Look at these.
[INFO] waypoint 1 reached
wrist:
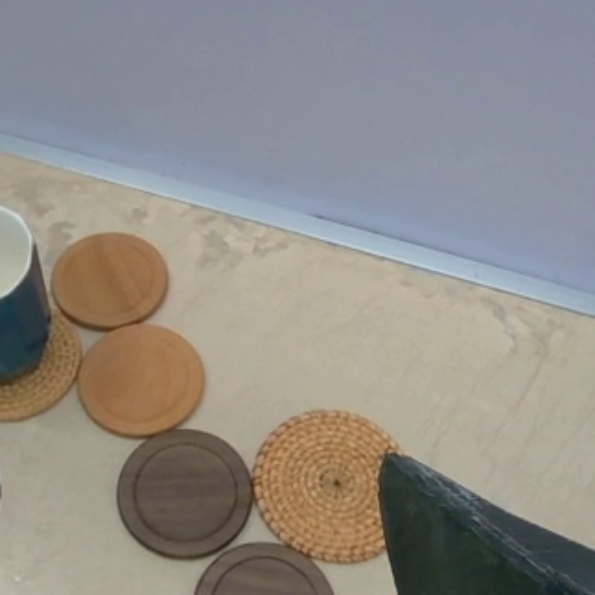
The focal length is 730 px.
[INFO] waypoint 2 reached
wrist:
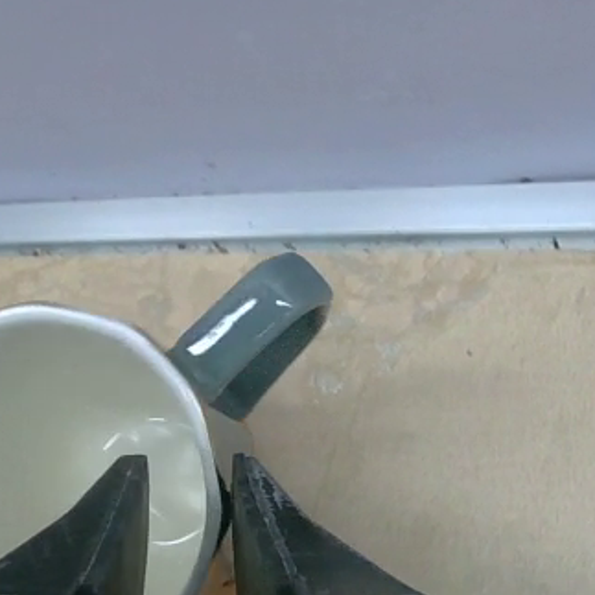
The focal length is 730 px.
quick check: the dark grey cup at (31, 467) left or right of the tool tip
Left.
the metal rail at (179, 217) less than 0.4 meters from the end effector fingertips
Yep.
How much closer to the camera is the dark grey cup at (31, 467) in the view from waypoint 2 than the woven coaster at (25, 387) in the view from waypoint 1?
0.340 meters.
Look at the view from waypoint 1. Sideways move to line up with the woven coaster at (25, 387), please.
Left: 0.120 meters.
